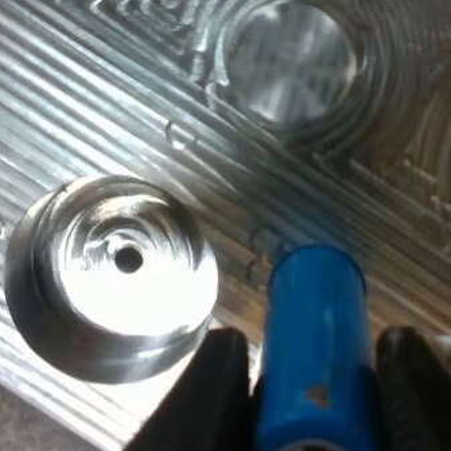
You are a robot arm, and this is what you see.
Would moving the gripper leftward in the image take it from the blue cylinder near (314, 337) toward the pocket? Yes
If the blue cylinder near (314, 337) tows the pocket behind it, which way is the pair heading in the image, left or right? Right
